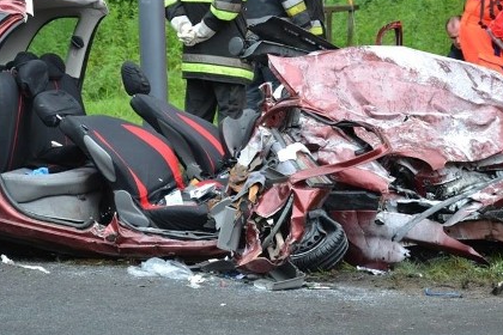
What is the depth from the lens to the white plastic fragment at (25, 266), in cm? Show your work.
Opposite edges: (0, 258), (50, 273)
Actual span parallel to the image plane ≈ 28.4 cm
Span in the image = √((50 - 0)² + (273 - 258)²) = 52 px
Focal length ≈ 1820 px
Depth = focal length · actual span / span in the image = 1820 · 28.4 / 52 = 994.0 cm
